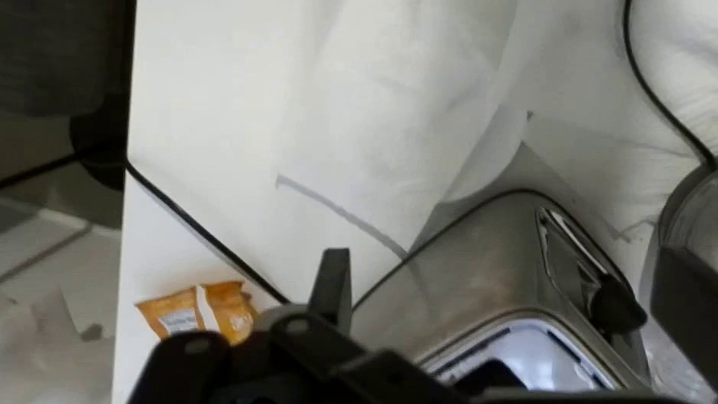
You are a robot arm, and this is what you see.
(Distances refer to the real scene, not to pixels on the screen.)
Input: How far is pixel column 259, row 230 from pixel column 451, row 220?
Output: 0.19 m
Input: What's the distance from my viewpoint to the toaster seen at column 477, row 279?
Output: 0.39 m
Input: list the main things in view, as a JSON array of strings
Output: ["silver toaster", "orange packet", "white tabletop", "black cables", "translucent white material", "clear round container", "black gripper"]
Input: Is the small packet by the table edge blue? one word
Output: Orange
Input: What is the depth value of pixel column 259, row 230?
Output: 0.57 m
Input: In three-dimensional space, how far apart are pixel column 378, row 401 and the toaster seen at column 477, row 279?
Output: 0.32 m
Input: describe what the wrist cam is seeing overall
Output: A white tabletop seen from above, with a shiny silver toaster at the lower right and a small orange packet near the table's left edge. Black cables run across the scene and there's translucent white material over part of the table. Dark gripper parts block the bottom of the view.
